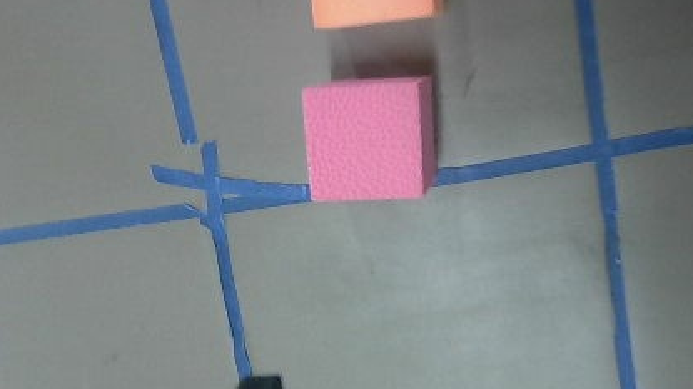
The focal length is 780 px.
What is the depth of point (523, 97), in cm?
44.1
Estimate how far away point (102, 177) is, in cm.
47.1
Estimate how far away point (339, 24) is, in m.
0.379
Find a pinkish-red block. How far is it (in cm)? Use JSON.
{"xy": [371, 139], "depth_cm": 39.3}
